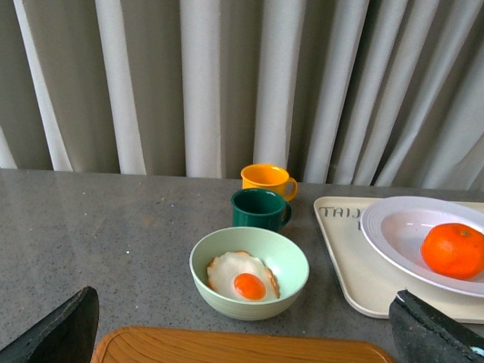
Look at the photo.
What is the distance that the fingertips are from the orange at (455, 249)?
around 43.5 centimeters

Is the separation between the fried egg at (238, 275) and the tool tip below 20 centimeters? Reply YES or NO.
NO

am i left of the pale green bowl at (285, 258)
Reply YES or NO.
YES

What depth would a depth sensor at the camera report for the pale green bowl at (285, 258)?
around 43.7 centimeters

